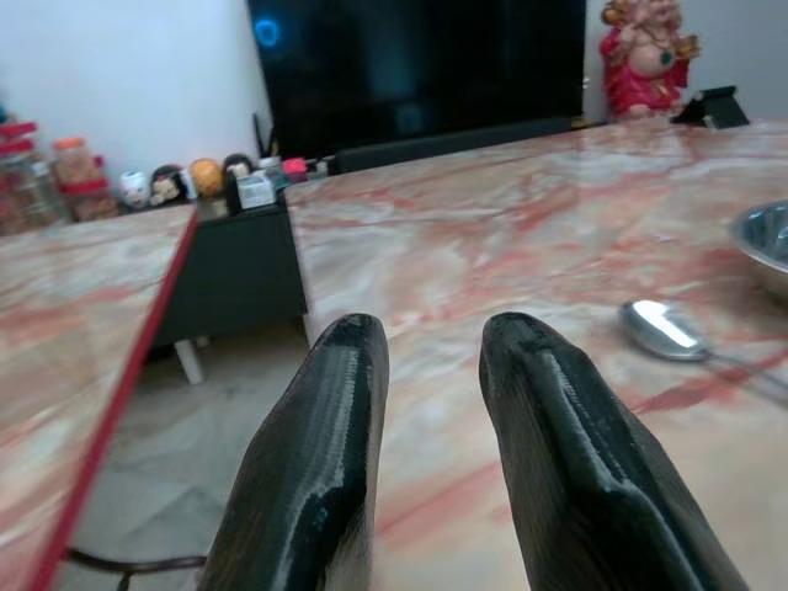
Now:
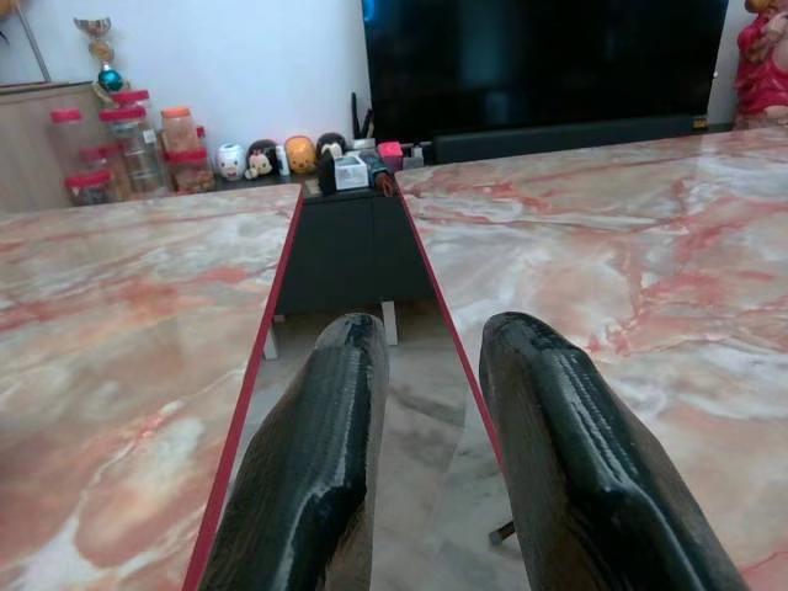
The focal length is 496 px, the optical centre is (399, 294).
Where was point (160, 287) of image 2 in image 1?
[42, 311]
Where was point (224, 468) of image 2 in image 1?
[90, 456]
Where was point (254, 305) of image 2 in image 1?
[133, 318]
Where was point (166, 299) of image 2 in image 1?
[47, 322]
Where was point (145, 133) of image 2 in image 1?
[36, 166]
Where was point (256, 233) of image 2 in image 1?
[144, 253]
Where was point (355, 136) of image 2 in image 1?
[260, 155]
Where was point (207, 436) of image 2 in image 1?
[75, 433]
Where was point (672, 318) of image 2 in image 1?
[493, 288]
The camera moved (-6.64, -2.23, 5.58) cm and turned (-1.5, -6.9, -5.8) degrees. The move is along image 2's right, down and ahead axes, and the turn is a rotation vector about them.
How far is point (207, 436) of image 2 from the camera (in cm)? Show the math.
Same point in image 1: (75, 433)
Lens distortion: small
Corrected for the turn = (75, 433) rotated by (1.5, 6.9, 5.8) degrees = (145, 382)
Parallax in x = 145 - 207 = -62 px
Pixels from centre = 145 - 399 = -254 px
Depth = (focal length * move right - pixels from centre * move ahead) / parallax = (496 * (-6.64) - (-254) * 5.58) / (-62) = (-3293.44 - (-1417.32)) / (-62) = -1876.12 / (-62) = 30.3 cm
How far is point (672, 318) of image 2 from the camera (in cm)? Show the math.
Same point in image 1: (493, 288)
Lens distortion: small
Corrected for the turn = (493, 288) rotated by (1.5, 6.9, 5.8) degrees = (557, 288)
Parallax in x = 557 - 672 = -115 px
Pixels from centre = 557 - 399 = 158 px
Depth = (focal length * move right - pixels from centre * move ahead) / parallax = (496 * (-6.64) - 158 * 5.58) / (-115) = (-3293.44 - 881.64) / (-115) = -4175.08 / (-115) = 36.3 cm
